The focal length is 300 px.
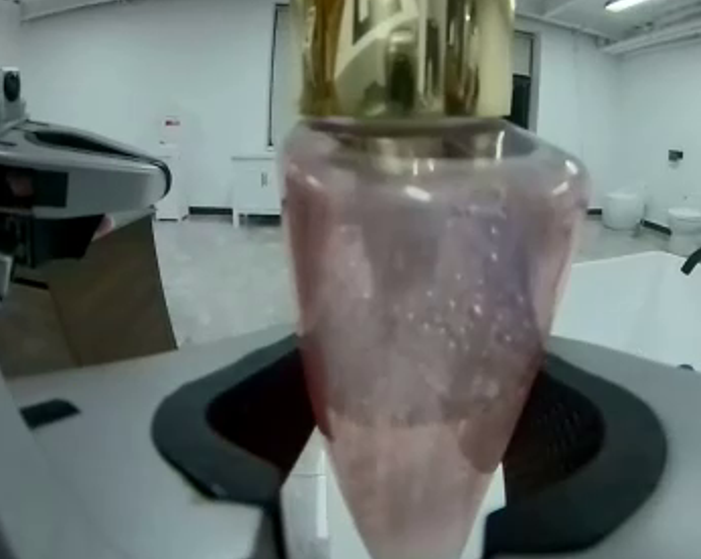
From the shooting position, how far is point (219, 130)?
3.168 m

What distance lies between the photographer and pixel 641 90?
2238mm

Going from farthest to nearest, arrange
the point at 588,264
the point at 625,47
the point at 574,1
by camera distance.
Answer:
the point at 625,47 → the point at 574,1 → the point at 588,264

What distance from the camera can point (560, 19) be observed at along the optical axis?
217.6 cm

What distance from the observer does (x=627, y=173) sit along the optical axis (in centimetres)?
286.4

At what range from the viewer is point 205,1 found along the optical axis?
248.2 cm

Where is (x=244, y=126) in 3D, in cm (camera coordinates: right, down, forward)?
(-127.0, -164.4, 314.4)

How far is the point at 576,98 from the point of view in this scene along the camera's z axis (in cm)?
273.3

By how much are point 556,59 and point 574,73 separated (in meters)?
0.333

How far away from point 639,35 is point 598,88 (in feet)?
2.960

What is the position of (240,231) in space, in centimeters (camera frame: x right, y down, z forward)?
(-114.4, -44.9, 314.0)

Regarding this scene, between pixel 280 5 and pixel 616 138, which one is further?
pixel 616 138

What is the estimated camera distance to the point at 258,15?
100.96 inches

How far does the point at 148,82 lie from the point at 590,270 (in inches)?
177.62

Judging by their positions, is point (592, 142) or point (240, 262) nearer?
point (240, 262)

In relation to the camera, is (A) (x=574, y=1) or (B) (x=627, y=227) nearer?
(A) (x=574, y=1)

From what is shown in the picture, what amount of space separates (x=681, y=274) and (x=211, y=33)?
4483mm

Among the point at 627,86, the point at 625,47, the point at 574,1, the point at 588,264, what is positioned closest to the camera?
the point at 588,264

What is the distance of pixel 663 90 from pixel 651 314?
134.25 inches

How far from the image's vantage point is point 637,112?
2.424m

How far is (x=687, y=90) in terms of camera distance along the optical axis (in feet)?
5.371

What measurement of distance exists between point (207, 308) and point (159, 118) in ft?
9.006

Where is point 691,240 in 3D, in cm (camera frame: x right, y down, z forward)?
(320.8, -10.3, 185.5)
